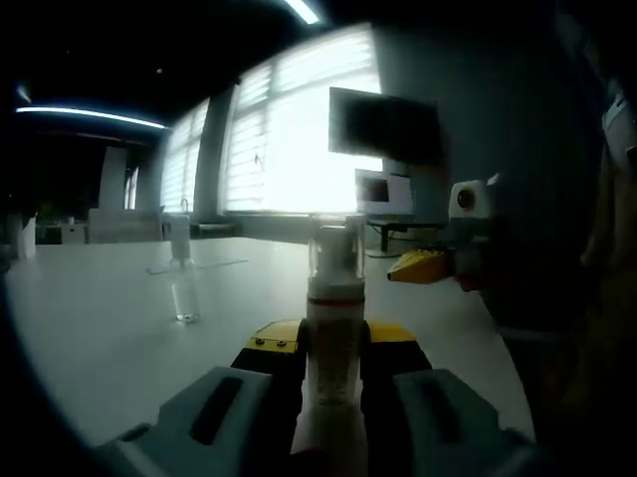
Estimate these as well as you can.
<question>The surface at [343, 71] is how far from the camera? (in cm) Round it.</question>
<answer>approximately 138 centimeters</answer>
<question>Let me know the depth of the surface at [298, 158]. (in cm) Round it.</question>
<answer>approximately 157 centimeters</answer>
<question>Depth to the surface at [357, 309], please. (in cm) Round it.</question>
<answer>approximately 9 centimeters</answer>
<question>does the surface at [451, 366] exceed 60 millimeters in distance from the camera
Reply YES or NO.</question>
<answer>YES</answer>
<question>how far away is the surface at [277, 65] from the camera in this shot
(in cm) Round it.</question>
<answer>approximately 175 centimeters</answer>
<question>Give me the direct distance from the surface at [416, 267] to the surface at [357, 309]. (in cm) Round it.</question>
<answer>approximately 11 centimeters</answer>
